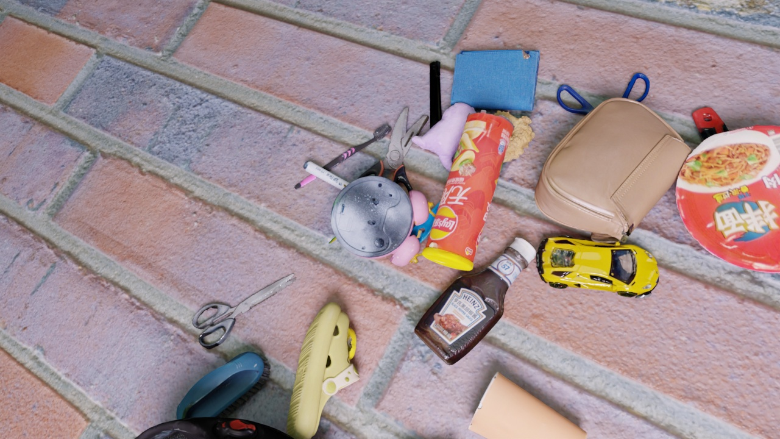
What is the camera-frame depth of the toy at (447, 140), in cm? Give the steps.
Edges: (469, 105), (432, 152)
Physical span parallel to the image plane ~ 9.3 cm
Apparent span = sqrt((469 - 432)**2 + (152 - 105)**2) = 60 px
Focal length ~ 560 px
Depth = focal length * physical span / apparent span = 560 * 9.3 / 60 = 86.8 cm
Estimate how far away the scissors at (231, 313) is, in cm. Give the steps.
Edges: (205, 348), (292, 273)
Physical span parallel to the image plane ~ 17.6 cm
Apparent span = sqrt((292 - 205)**2 + (348 - 273)**2) = 115 px
Depth = focal length * physical span / apparent span = 560 * 17.6 / 115 = 85.7 cm
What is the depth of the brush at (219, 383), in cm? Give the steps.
Edges: (177, 419), (262, 357)
Physical span parallel to the image plane ~ 14.8 cm
Apparent span = sqrt((262 - 177)**2 + (419 - 357)**2) = 105 px
Depth = focal length * physical span / apparent span = 560 * 14.8 / 105 = 78.9 cm
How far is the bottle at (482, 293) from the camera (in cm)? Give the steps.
Edges: (530, 243), (430, 348)
Physical span parallel to the image plane ~ 19.7 cm
Apparent span = sqrt((530 - 430)**2 + (348 - 243)**2) = 145 px
Depth = focal length * physical span / apparent span = 560 * 19.7 / 145 = 76.1 cm
